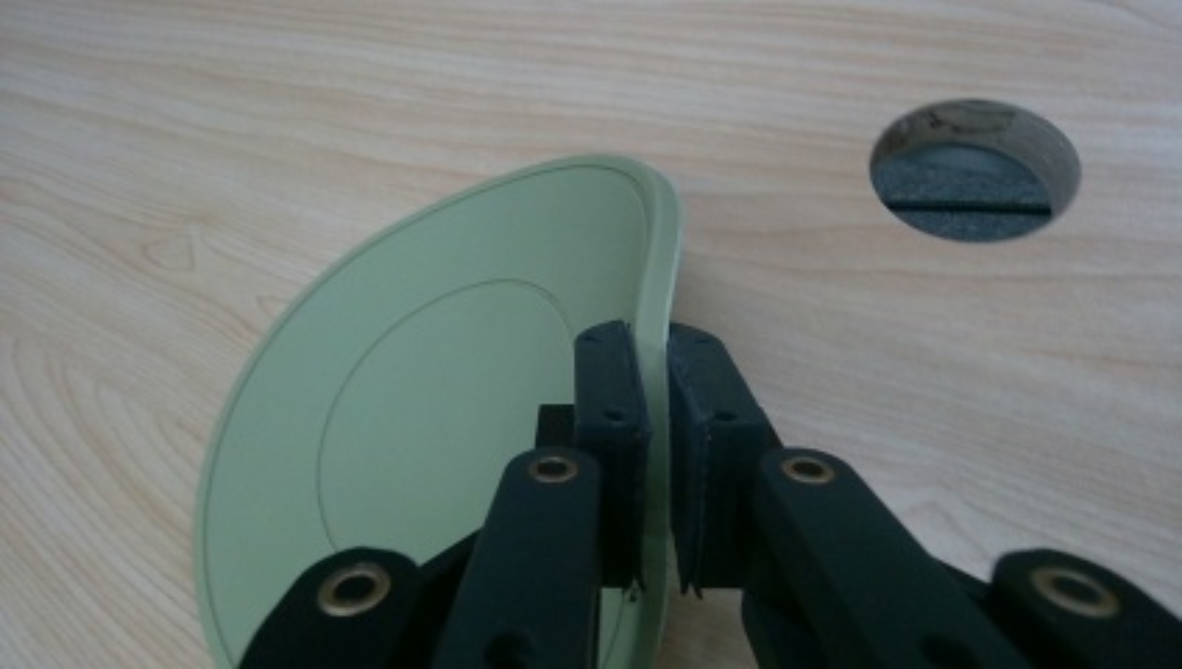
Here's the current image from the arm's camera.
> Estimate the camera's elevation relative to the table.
14.5 centimeters
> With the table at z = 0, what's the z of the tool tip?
4.3 centimeters
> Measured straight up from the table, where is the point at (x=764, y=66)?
0.0 centimeters
